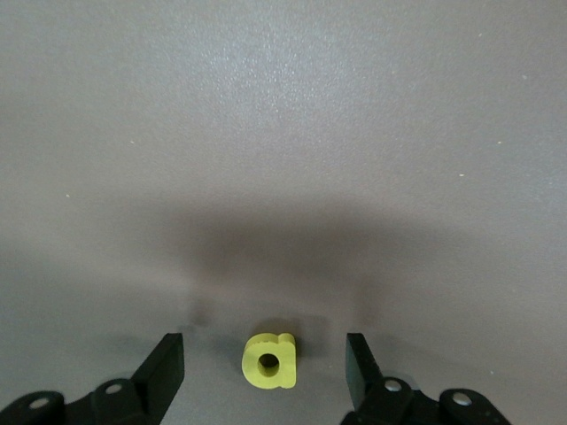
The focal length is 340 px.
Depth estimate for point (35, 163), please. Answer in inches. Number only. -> 5.8
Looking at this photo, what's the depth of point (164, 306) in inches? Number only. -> 6.3
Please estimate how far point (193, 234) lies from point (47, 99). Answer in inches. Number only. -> 3.2
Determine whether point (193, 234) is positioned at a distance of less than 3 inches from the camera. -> no
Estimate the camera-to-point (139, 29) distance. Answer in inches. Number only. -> 5.4
